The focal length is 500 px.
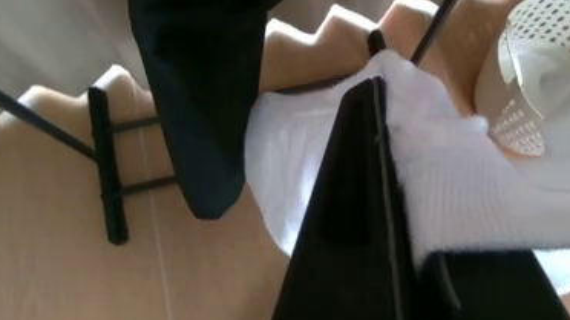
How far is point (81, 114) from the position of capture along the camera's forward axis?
138.1cm

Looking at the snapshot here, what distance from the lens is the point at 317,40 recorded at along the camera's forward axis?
140.7 centimetres

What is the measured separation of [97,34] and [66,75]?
9.19 inches

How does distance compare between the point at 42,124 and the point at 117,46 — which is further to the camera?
the point at 117,46

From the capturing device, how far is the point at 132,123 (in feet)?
4.466

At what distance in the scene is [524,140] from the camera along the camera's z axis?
1166 millimetres

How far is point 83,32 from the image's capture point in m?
1.166

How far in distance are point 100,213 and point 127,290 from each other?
200 mm

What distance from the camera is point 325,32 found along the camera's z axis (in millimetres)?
1413

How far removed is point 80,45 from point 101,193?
36.2 cm

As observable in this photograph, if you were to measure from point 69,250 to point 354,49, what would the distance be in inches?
34.82

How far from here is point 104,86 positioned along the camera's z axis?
139.9 centimetres

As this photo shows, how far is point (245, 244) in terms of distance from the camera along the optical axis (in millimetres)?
1292

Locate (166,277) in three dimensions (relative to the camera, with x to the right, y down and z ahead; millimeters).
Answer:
(-276, 278, 1280)

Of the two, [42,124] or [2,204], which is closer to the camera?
[42,124]

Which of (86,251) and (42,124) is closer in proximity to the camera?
(42,124)

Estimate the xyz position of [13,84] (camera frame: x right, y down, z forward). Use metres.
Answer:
(-0.677, -0.193, 1.354)

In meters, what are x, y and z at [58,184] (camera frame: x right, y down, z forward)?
(-0.554, 0.057, 1.347)

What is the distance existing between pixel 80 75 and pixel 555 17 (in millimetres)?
1243

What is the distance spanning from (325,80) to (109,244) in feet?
2.221

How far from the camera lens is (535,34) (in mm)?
1278
